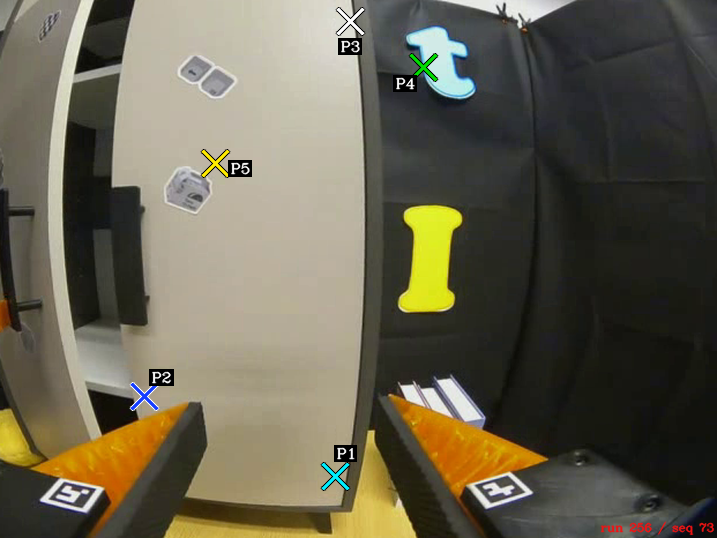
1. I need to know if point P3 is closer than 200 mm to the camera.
no
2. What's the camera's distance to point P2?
348 mm
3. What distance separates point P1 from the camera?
404 mm
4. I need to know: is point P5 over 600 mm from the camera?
no
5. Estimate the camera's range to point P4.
910 mm
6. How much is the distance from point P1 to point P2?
258 mm
